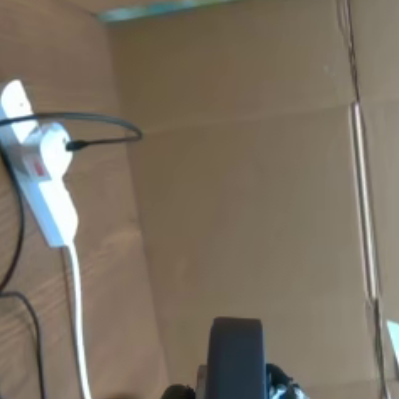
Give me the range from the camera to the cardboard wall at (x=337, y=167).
104.3 centimeters.

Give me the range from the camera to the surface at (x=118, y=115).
106.3 centimeters.

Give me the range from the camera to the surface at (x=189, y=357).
114.6 centimeters.

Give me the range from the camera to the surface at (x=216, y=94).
105.4 centimeters.

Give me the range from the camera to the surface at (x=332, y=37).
100.3 centimeters.

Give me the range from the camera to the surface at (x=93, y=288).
80.8 centimeters.

